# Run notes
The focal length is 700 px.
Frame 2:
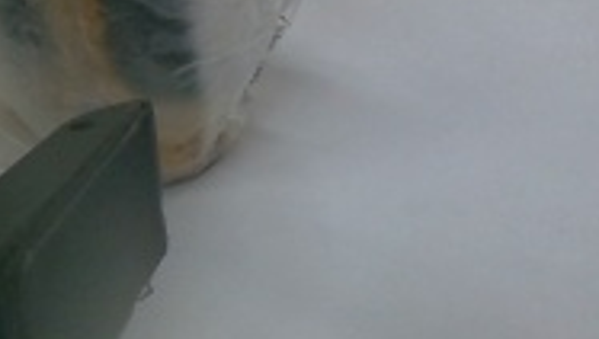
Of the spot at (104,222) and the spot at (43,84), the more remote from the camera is the spot at (43,84).
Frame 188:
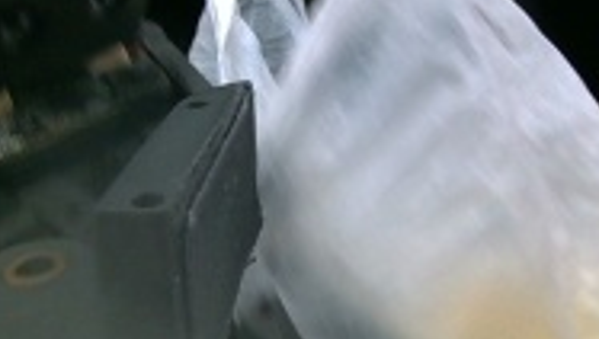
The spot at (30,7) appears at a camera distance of 13.5 cm.
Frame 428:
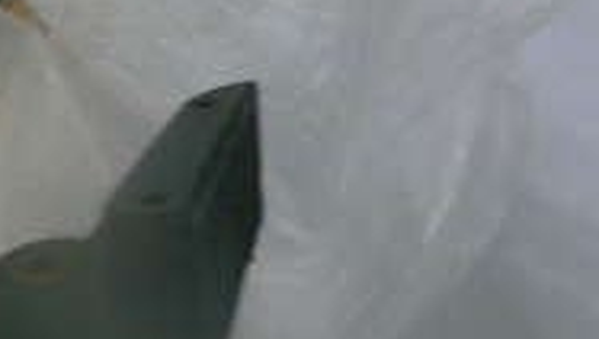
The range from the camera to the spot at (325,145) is 15.2 cm.
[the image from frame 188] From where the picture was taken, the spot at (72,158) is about 16.0 cm away.
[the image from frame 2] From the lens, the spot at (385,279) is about 23.8 cm away.
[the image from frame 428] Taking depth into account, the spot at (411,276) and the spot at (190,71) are 6.9 cm apart.
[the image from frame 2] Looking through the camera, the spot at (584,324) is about 21.4 cm away.
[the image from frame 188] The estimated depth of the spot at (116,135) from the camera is 16.5 cm.
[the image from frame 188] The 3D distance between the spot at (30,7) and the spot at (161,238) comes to 8.4 cm.
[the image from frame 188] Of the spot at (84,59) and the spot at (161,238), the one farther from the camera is the spot at (84,59).
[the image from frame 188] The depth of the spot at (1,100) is 15.4 cm.
